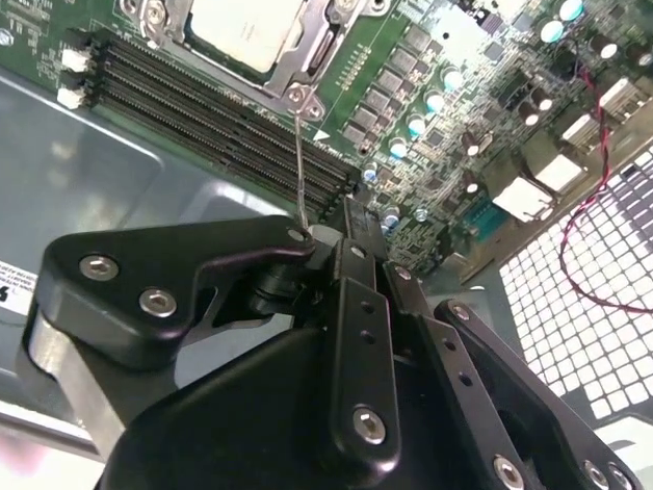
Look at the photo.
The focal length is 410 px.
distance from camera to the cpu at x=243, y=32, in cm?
17.9
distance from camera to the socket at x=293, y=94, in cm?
19.8
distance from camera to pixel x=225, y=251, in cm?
9.1
